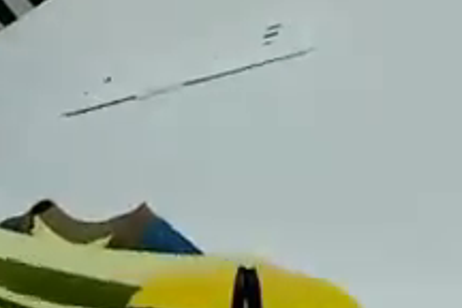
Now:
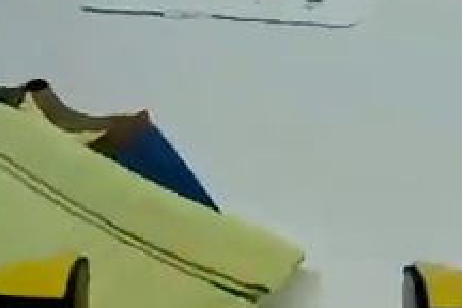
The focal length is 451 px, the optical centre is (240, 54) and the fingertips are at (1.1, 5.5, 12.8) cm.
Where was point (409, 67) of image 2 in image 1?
[373, 75]
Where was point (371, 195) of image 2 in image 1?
[361, 223]
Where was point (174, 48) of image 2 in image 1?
[155, 129]
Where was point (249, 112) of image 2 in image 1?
[234, 175]
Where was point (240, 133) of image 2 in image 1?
[231, 200]
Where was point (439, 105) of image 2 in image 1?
[410, 106]
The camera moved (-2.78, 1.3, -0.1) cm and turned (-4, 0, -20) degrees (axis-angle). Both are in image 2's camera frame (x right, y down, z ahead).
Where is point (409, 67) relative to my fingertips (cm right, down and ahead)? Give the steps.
In image 1: (373, 75)
Lens distortion: too large to triangulate
Estimated depth ≈ 25.2 cm
Right of the camera ≈ 9.9 cm
Down from the camera ≈ 0.7 cm
Offset = (right, down, depth) - fingertips = (9.9, 0.7, 25.2) - (1.1, 5.5, 12.8) = (8.8, -4.8, 12.4) cm
Would closing now pinch that exact spot? no
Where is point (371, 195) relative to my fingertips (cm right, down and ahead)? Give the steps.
In image 1: (361, 223)
Lens distortion: noticeable, but triangulation still works here
Without the rotation = (361, 223) rotated by (4, 0, 20) degrees = (300, 219)
Parallax in x = 300 - 371 = -71 px
Pixels from centre = 300 - 240 = 60 px
Depth = (focal length × move right - pixels from centre × move ahead) / parallax = (451 × (-2.78) - 60 × (-0.1)) / (-71) = (-1253.78 - (-6)) / (-71) = -1247.78 / (-71) = 17.6 cm
Right of the camera ≈ 5.4 cm
Down from the camera ≈ 5.8 cm
Offset = (right, down, depth) - fingertips = (5.4, 5.8, 17.6) - (1.1, 5.5, 12.8) = (4.3, 0.3, 4.8) cm
Would closing now pinch that exact spot? no
